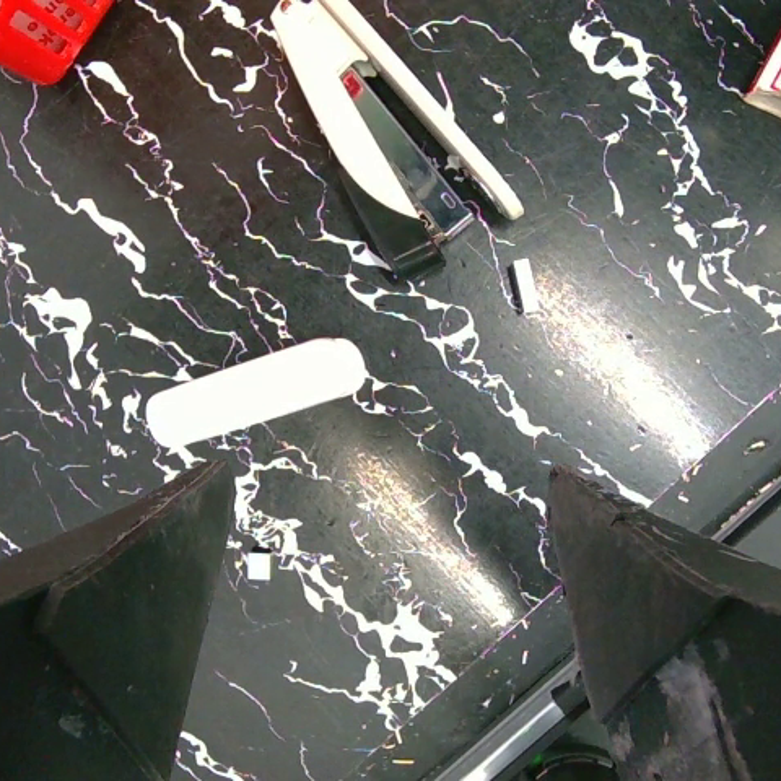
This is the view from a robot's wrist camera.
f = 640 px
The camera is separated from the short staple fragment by 32 cm.
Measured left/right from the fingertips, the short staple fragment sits 7 cm right.
